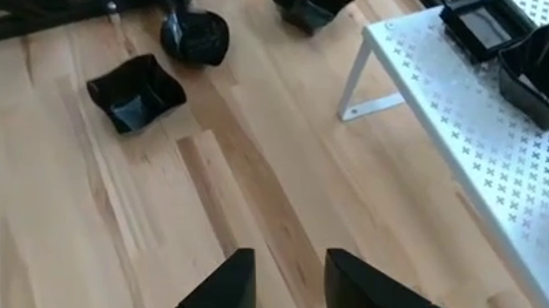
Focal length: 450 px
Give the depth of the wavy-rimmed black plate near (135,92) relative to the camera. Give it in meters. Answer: Its depth is about 0.510 m.
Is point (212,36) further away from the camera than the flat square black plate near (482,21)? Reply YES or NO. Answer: YES.
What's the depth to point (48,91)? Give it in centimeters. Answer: It's roughly 53.4 cm from the lens.
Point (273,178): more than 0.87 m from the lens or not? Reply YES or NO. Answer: NO.
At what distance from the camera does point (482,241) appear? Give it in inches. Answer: Depth: 19.1 in.
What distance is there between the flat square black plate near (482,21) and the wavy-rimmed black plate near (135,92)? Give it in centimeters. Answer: My estimate is 35.9 cm.
